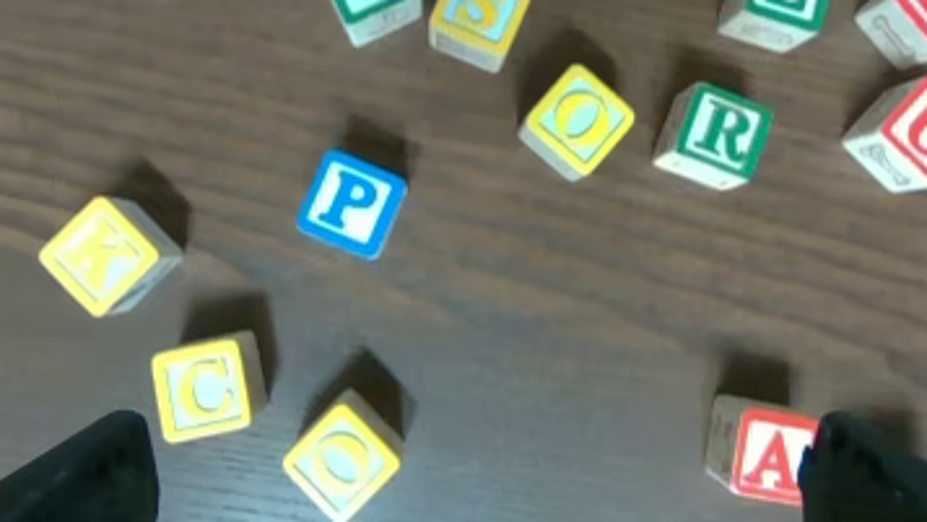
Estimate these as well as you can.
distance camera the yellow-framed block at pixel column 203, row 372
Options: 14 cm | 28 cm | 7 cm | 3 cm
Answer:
28 cm
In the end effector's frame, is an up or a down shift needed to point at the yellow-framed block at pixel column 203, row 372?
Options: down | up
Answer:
down
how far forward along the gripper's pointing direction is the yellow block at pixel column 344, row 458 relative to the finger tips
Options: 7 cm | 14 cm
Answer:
14 cm
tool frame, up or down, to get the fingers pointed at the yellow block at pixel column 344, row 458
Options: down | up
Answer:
down
